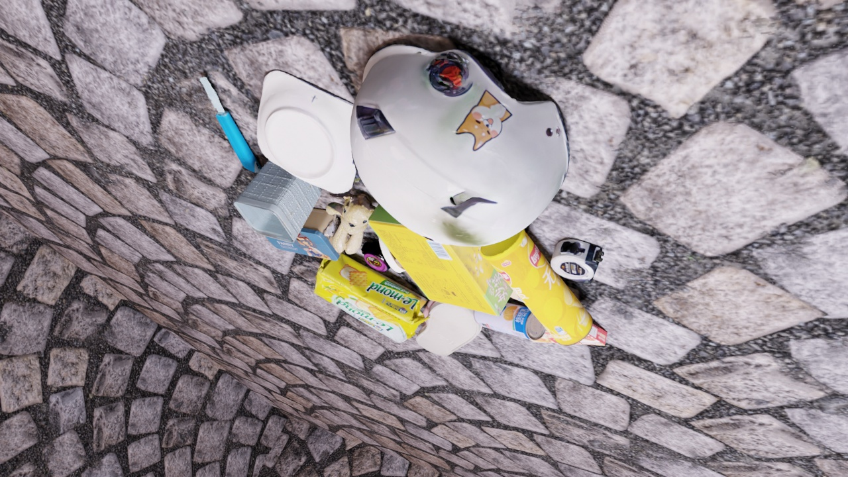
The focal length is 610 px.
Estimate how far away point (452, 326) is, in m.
1.204
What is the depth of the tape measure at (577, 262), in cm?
86.3
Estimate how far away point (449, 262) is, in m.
0.918
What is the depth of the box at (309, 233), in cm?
115.6
